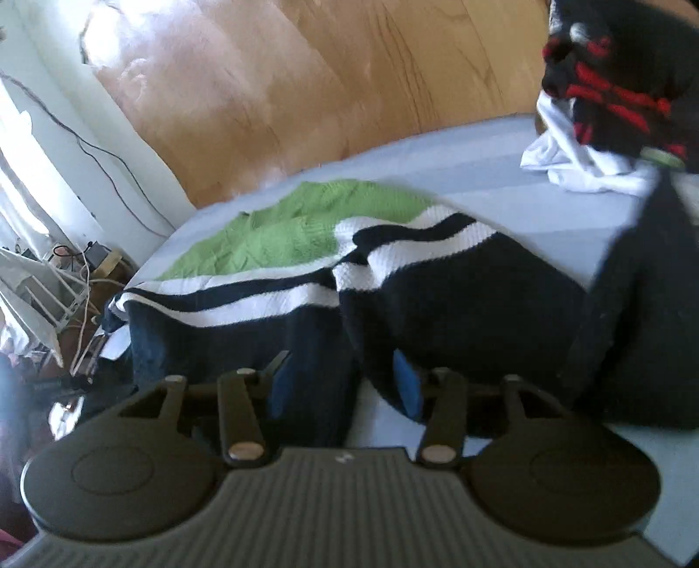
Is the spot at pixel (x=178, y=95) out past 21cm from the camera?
yes
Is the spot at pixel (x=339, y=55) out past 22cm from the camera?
yes
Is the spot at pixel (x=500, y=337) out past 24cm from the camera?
no
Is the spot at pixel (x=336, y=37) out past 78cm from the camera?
no
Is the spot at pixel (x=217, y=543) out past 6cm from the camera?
no
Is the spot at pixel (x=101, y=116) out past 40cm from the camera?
yes
